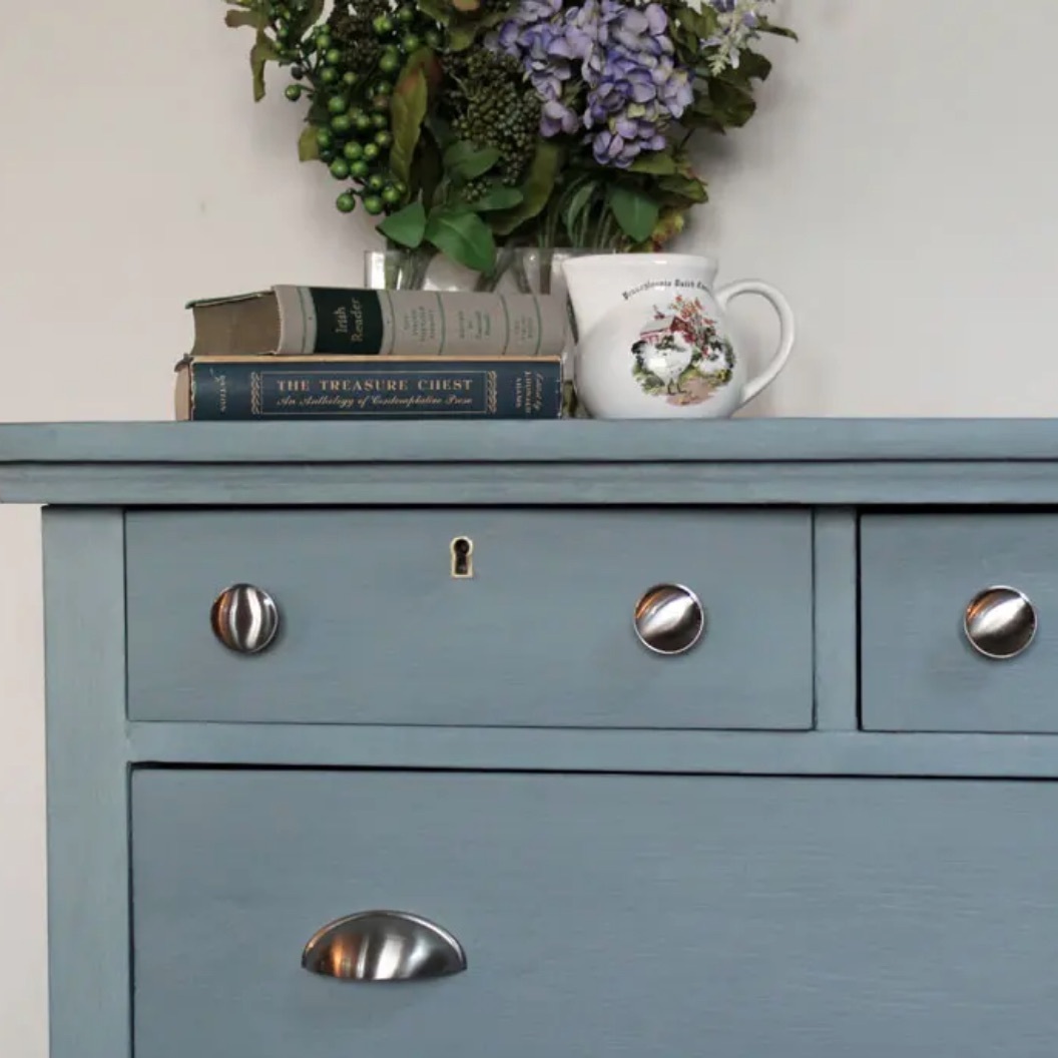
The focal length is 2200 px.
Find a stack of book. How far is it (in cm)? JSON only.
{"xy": [376, 354], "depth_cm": 126.8}
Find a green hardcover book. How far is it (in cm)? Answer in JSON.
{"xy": [368, 388], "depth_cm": 123.1}
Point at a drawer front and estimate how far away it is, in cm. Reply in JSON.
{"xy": [479, 621], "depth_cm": 119.7}
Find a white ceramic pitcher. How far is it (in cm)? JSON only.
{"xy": [662, 337], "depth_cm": 129.6}
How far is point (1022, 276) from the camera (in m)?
1.61
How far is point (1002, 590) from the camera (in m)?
1.17
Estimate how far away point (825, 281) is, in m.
1.63
